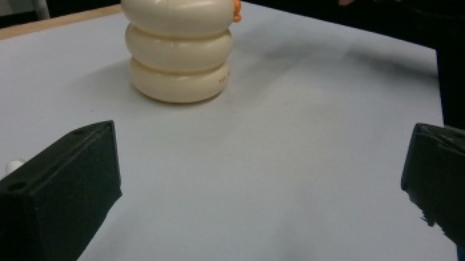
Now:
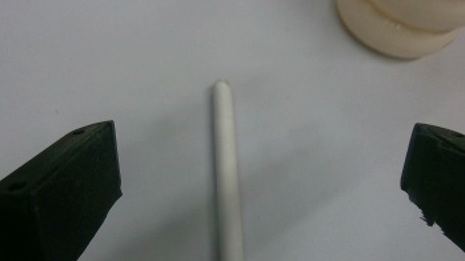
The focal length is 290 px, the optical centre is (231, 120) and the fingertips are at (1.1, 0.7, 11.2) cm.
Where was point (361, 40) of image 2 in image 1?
[161, 99]
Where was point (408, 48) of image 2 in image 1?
[194, 90]
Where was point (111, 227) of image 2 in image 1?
out of view
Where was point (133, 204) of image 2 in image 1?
out of view
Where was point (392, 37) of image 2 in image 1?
[177, 86]
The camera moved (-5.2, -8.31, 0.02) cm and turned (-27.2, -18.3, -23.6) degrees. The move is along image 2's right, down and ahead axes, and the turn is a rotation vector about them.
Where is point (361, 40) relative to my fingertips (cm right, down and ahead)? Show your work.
Match in image 1: (161, 99)
Lens distortion: small
Corrected for the turn = (161, 99) rotated by (27.2, 18.3, 23.6) degrees = (299, -63)
Disparity in y = -63 − 40 = -103 px
Pixels from centre = -63 − 120 = -183 px
Depth = (focal length × move down − pixels from centre × move ahead) / disparity = (290 × (-8.31) − (-183) × 0.02) / (-103) = (-2409.9 − (-3.66)) / (-103) = -2406.24 / (-103) = 23.4 cm
Right of the camera = (x − centre x) × depth / focal length = (361 − 231) × 23.4 / 290 = 10.5 cm
Down from the camera = (y − centre y) × depth / focal length = (40 − 120) × 23.4 / 290 = -6.5 cm
From the fingertips = (right, down, depth) − fingertips = (10.5, -6.5, 23.4) − (1.1, 0.7, 11.2) = (9.4, -7.2, 12.2) cm
Between the fingers? no
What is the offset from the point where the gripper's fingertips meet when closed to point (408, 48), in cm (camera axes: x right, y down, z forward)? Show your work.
Match in image 1: (194, 90)
Lens distortion: small
Corrected for the turn = (194, 90) rotated by (27.2, 18.3, 23.6) degrees = (340, -63)
Disparity in y = -63 − 48 = -111 px
Pixels from centre = -63 − 120 = -183 px
Depth = (focal length × move down − pixels from centre × move ahead) / disparity = (290 × (-8.31) − (-183) × 0.02) / (-111) = (-2409.9 − (-3.66)) / (-111) = -2406.24 / (-111) = 21.7 cm
Right of the camera ≈ 13.4 cm
Down from the camera ≈ -5.5 cm
From the fingertips = (right, down, depth) − fingertips = (13.4, -5.5, 21.7) − (1.1, 0.7, 11.2) = (12.3, -6.2, 10.5) cm
Between the fingers? no
